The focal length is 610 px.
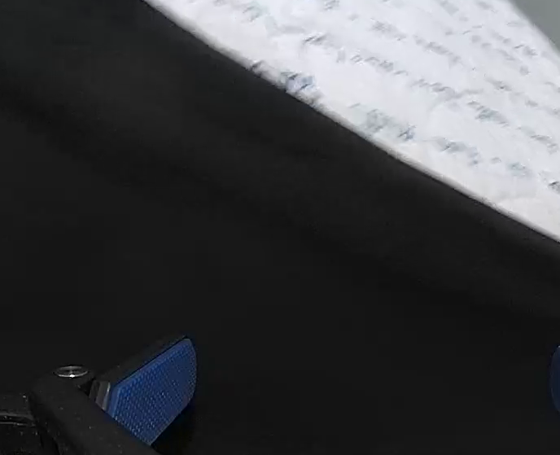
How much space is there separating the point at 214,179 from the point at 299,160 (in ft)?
0.139

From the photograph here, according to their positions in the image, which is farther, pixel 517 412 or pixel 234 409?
pixel 517 412

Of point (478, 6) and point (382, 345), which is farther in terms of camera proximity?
point (478, 6)

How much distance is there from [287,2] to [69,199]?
0.252 m

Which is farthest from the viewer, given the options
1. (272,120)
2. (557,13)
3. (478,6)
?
(557,13)

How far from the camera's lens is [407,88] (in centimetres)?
39.4

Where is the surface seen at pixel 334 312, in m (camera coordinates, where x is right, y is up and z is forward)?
(0.018, -0.030, 0.210)

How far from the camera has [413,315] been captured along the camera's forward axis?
0.747 ft

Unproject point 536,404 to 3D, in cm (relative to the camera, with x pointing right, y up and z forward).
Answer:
(10.4, -7.5, 22.9)

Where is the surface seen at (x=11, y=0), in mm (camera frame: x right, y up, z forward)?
(-108, 85, 210)

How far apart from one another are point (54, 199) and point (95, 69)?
0.204ft

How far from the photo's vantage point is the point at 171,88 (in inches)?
9.02

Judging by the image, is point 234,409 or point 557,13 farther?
point 557,13

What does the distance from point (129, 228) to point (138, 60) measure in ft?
0.245

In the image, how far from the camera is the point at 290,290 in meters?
0.206

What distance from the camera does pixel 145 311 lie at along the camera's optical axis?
0.173m

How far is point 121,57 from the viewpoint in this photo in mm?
223

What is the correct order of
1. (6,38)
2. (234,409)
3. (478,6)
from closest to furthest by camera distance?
(234,409) < (6,38) < (478,6)

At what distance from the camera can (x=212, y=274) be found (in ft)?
0.637

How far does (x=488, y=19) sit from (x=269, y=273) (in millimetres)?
529

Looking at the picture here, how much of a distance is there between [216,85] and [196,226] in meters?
0.066

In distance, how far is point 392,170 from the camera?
0.267 metres

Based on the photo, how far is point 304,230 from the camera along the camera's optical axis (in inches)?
8.94
